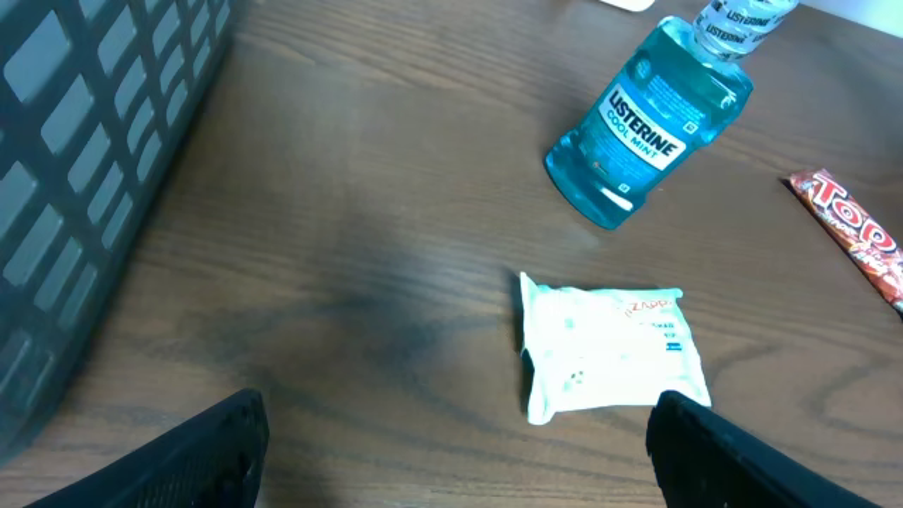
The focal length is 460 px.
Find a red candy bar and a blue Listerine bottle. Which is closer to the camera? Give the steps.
Red candy bar: pixel (855, 234), depth ≈ 40.0 cm
Blue Listerine bottle: pixel (652, 122), depth ≈ 26.4 cm
Depths: 26.4 < 40.0
Closer: blue Listerine bottle
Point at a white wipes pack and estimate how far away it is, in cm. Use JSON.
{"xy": [610, 347], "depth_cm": 27.1}
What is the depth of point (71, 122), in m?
0.146
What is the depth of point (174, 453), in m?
0.069
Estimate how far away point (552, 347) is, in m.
0.262
